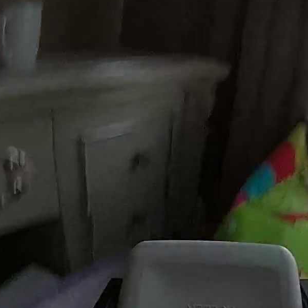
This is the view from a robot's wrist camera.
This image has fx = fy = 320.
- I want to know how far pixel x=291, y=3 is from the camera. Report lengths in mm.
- About 522 mm from the camera.
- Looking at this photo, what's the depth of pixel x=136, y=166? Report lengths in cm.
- 52.0 cm, roughly.
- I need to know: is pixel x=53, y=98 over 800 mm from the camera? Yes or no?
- no
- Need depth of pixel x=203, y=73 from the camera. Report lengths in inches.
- The depth is 22.1 in.
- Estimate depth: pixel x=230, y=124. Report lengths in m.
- Approximately 0.646 m.
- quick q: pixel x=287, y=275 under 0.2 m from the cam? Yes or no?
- yes
